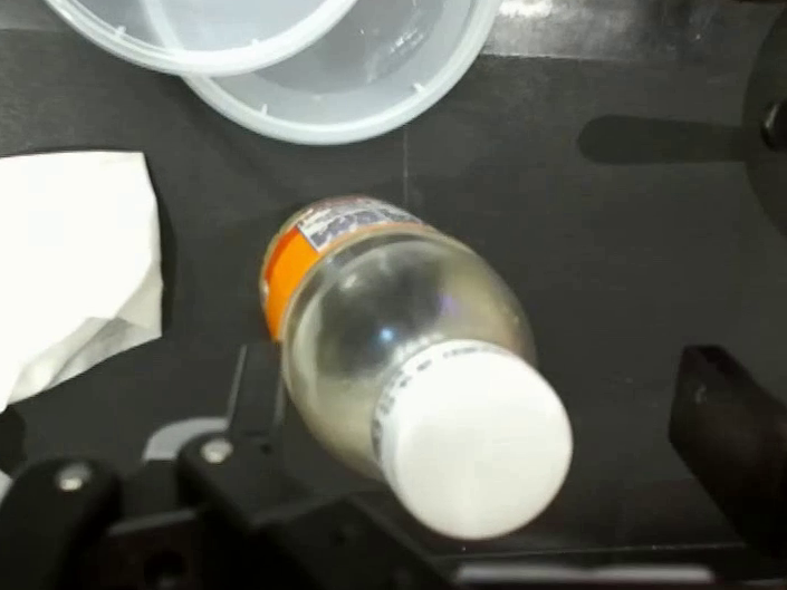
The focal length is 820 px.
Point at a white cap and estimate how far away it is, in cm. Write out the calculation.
Location: (472, 421)
Endpoints: (401, 370), (542, 510)
Apparent size = sqrt((542 - 401)^2 + (510 - 370)^2) = 199 px
Real size ≈ 3.5 cm
Distance = focal length * real size / apparent size = 820 * 3.5 / 199 = 14.4 cm
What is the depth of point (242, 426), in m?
0.126
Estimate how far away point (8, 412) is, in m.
0.287
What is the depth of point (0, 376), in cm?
26.4
